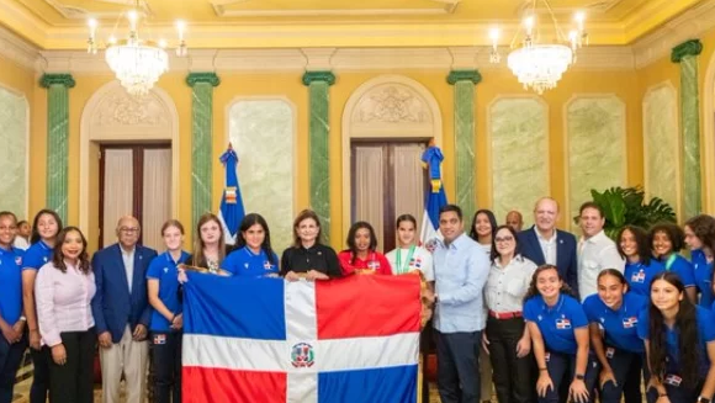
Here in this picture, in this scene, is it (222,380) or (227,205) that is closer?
(222,380)

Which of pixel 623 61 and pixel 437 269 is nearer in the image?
pixel 437 269

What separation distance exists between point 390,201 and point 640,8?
349 centimetres

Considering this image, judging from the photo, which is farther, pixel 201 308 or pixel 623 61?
pixel 623 61

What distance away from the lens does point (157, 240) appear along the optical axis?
25.2ft

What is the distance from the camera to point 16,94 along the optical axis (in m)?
6.96

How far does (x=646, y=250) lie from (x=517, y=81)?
390 centimetres

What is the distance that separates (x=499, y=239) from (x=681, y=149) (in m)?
3.68

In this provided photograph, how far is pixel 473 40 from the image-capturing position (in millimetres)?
7472

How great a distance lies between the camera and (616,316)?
3.73 metres

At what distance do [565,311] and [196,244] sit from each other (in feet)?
7.79

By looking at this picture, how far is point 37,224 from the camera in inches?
156

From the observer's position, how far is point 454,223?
13.8 ft

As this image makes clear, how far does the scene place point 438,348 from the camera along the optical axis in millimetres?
4275

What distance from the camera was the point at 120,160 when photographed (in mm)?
7749

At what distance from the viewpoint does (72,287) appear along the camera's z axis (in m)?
3.75

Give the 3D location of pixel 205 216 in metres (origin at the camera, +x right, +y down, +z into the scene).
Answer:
(-1.01, 0.10, 4.15)

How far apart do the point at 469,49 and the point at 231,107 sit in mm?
2932

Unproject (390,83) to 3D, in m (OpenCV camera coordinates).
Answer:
(0.39, -1.43, 7.63)

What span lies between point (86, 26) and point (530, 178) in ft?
18.2

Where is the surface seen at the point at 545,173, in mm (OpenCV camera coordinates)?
(2242, -339, 7657)
